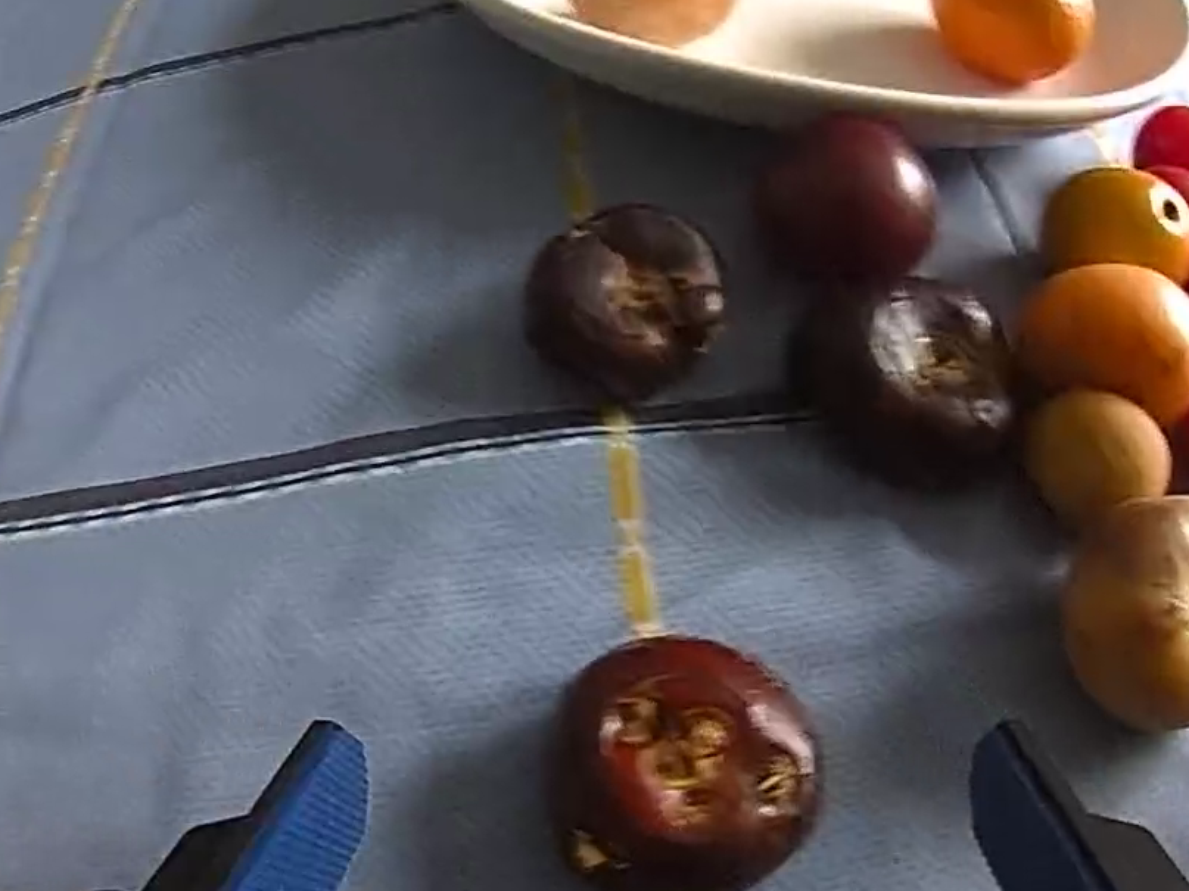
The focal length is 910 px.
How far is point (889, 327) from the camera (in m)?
0.166
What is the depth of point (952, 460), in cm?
16.2
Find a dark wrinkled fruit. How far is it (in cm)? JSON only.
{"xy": [682, 748], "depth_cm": 12.5}
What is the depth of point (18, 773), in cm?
13.3
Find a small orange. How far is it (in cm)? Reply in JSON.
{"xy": [1011, 3], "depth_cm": 20.3}
